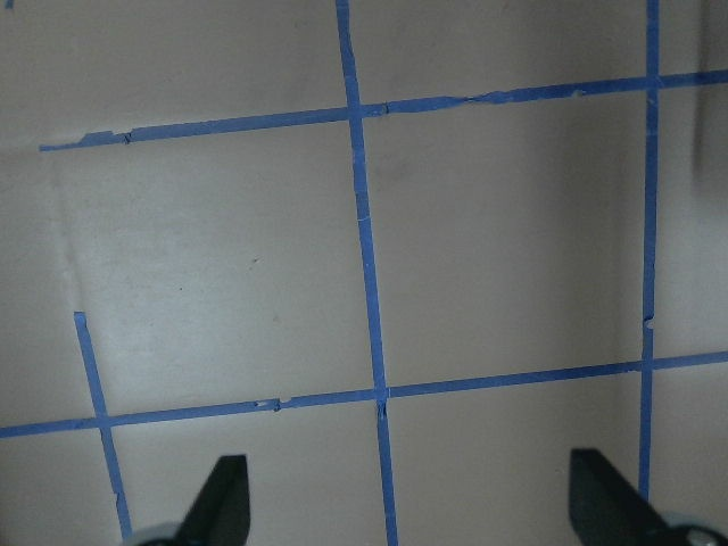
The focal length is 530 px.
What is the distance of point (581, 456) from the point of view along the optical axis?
0.459ft

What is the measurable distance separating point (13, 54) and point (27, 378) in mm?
267

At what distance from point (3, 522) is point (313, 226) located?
403 millimetres

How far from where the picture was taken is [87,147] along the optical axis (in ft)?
1.374

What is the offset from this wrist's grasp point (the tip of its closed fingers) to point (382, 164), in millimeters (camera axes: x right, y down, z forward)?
(2, -146, 269)

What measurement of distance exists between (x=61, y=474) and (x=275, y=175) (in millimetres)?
336

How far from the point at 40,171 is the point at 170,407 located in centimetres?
22.4

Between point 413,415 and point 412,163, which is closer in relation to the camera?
point 412,163

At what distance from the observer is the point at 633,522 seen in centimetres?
11.0

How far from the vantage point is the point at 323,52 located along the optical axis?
1.344 feet

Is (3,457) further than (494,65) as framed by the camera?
Yes

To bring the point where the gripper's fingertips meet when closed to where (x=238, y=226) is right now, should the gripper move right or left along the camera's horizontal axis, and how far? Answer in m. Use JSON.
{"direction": "left", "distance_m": 0.117}

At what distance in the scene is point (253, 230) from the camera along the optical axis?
437 mm

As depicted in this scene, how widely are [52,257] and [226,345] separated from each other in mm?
159

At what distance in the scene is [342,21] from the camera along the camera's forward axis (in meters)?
0.405

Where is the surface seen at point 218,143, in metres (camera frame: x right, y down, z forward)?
(-0.117, -0.103, 0.422)

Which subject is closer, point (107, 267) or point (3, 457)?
point (107, 267)

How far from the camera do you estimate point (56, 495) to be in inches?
19.03

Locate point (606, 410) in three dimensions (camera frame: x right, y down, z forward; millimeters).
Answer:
(219, 125, 482)

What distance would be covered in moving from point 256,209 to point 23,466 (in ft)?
1.049

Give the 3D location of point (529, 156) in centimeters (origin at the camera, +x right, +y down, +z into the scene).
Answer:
(13.3, -9.5, 43.1)

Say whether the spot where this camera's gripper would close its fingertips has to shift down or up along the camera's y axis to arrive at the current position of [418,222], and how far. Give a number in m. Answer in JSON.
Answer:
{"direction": "up", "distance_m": 0.100}

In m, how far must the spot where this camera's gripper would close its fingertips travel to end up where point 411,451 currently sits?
0.343

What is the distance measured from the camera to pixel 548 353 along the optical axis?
1.537 feet

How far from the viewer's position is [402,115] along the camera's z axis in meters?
0.421
